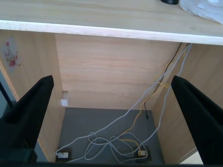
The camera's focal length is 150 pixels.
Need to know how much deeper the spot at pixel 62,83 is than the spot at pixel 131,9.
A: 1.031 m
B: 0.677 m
B
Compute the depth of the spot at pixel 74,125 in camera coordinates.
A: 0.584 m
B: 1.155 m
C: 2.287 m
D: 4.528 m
B
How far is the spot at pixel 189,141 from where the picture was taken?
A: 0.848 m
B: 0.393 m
A
